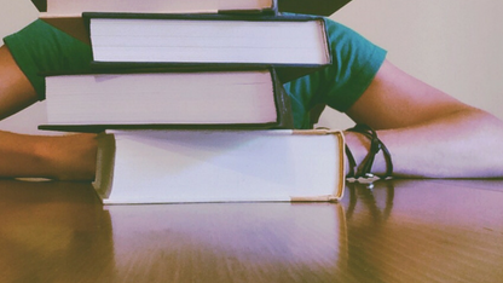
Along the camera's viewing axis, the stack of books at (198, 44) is 43.3 cm out.
